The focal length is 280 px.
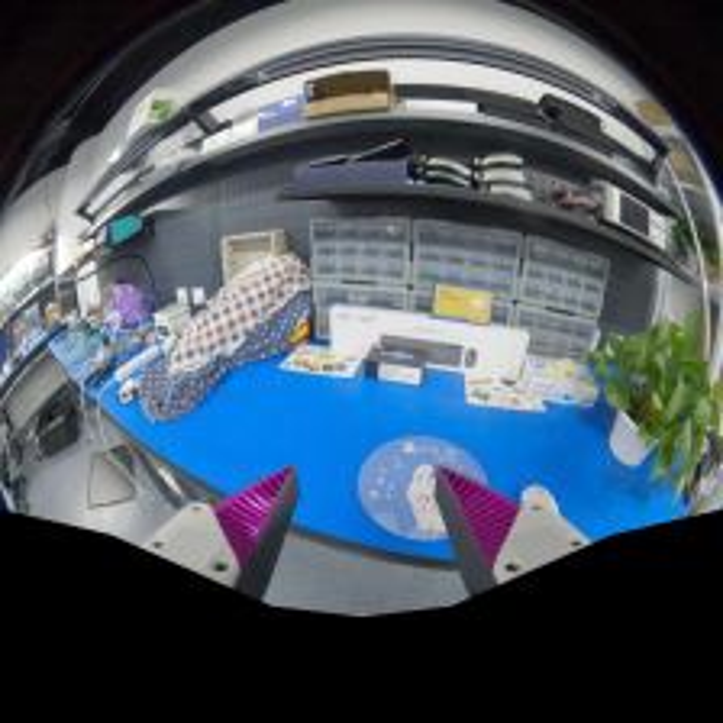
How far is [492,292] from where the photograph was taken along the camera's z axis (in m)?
0.604

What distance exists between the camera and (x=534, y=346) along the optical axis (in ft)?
2.264

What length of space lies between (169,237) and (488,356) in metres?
1.523

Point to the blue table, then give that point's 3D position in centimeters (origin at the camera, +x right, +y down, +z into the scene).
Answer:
(324, 414), at (-7.8, 11.2, 57.5)

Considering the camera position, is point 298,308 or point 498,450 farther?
point 298,308

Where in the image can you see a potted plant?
[663, 388]

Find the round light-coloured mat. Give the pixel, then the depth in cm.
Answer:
(414, 479), 42.2 cm

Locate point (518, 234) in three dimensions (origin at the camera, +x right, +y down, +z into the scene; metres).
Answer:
(0.383, -0.311, 0.565)

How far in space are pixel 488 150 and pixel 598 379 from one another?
796mm

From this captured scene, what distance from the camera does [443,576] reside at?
0.882 m

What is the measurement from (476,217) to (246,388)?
2.619 feet

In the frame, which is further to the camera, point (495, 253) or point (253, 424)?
point (495, 253)

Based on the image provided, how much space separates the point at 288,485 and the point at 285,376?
59.7cm

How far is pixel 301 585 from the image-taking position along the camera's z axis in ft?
2.806

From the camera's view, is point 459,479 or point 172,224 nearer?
point 459,479

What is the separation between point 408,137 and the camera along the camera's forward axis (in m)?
0.653

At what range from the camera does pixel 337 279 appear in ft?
2.558

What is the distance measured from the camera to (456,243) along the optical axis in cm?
63.4

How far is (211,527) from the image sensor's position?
0.078m

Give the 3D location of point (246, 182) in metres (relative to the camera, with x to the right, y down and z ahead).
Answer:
(-0.449, -0.694, 0.868)

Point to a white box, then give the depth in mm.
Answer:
(411, 337), 717 mm
